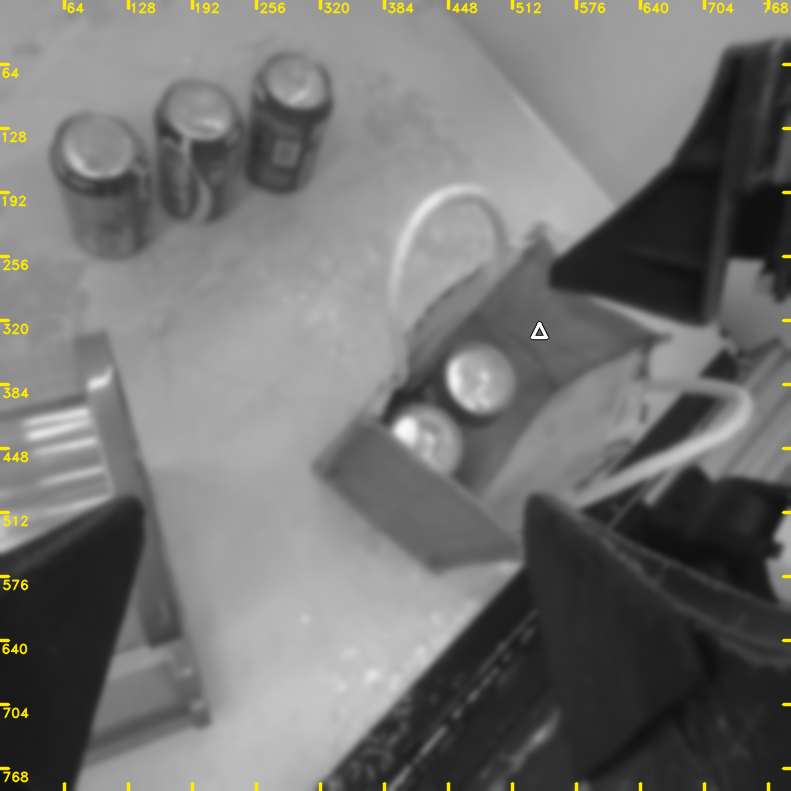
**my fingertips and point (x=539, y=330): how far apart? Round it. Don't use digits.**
forty-three centimetres

